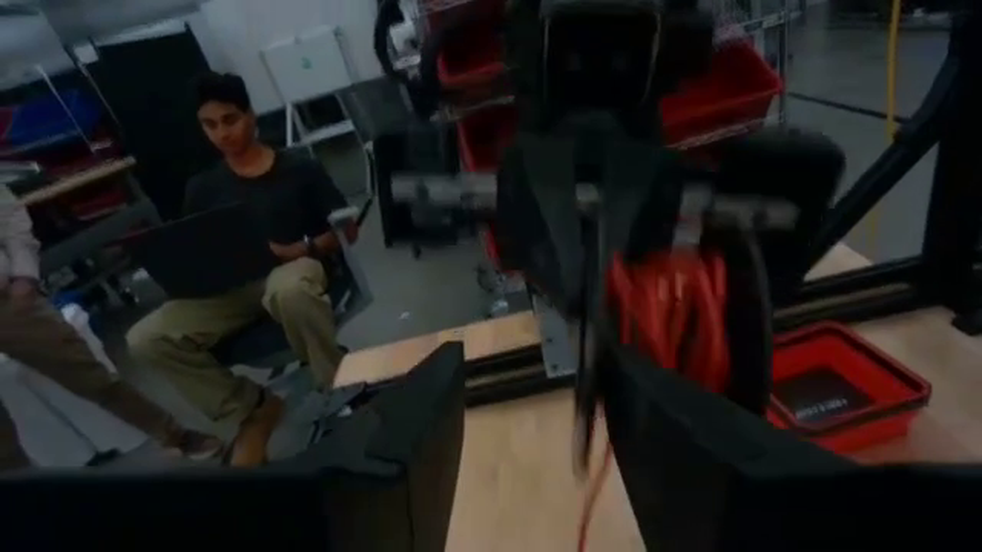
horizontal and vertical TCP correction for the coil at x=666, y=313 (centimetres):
right 3.4, then up 0.4
